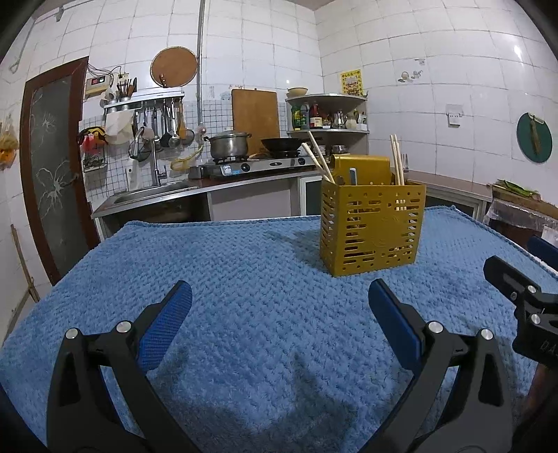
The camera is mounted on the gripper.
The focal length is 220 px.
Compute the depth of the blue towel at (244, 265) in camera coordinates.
around 0.34 m
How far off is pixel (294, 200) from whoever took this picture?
around 1.44 m
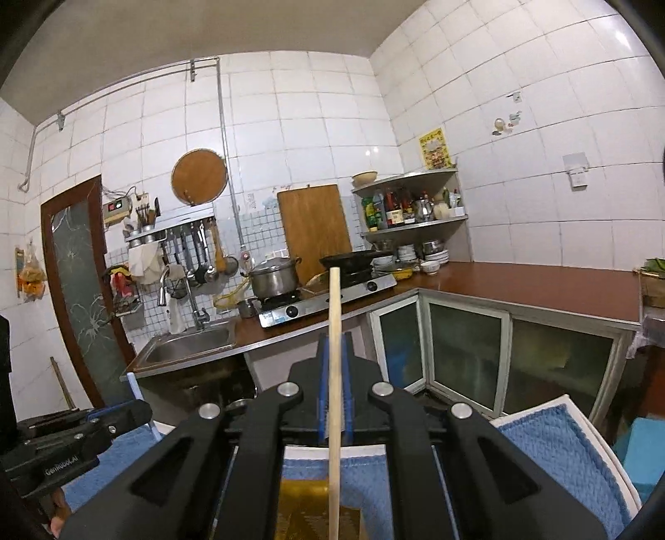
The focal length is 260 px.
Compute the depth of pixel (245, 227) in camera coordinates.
around 1.50 m
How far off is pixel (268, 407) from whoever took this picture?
around 0.07 m
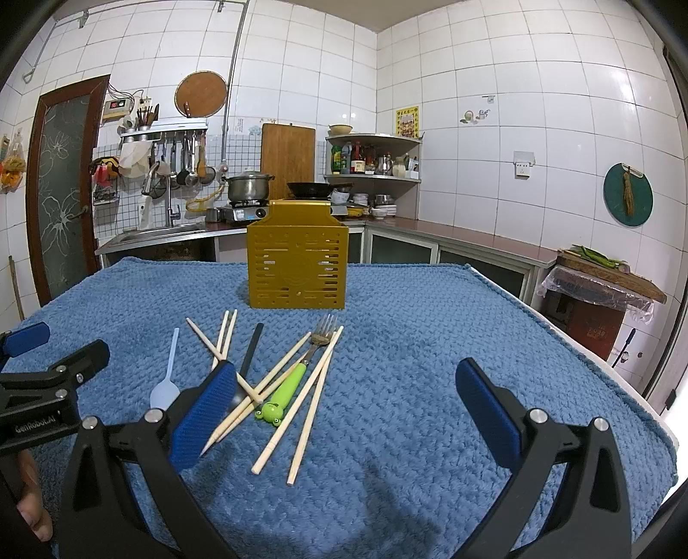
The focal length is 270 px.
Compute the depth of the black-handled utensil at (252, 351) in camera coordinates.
around 0.29 m
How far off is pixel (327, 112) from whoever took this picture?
around 1.84 m
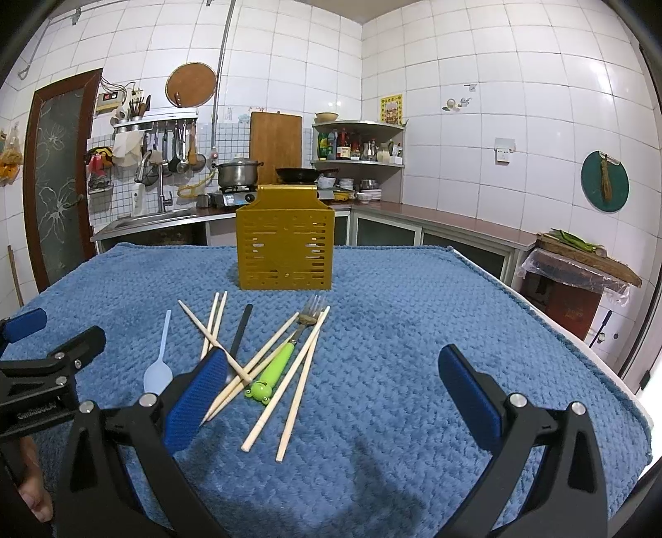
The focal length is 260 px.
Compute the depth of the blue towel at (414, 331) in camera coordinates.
around 0.31 m
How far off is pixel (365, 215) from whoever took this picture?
around 1.53 m
